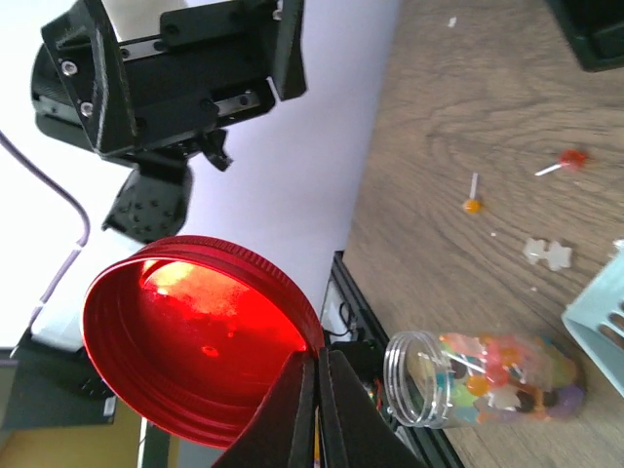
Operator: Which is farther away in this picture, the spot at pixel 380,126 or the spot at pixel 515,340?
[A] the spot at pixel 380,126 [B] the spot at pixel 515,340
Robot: A
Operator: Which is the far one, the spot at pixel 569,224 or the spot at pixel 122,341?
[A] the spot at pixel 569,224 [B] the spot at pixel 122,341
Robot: A
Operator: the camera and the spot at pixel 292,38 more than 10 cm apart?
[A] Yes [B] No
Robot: A
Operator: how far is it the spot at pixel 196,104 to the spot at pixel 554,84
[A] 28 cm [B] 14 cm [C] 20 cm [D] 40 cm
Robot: A
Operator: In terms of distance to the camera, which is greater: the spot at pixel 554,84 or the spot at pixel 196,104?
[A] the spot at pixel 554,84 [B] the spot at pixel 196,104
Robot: A
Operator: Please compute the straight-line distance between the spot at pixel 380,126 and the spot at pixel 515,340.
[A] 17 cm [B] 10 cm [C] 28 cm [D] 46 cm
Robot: D
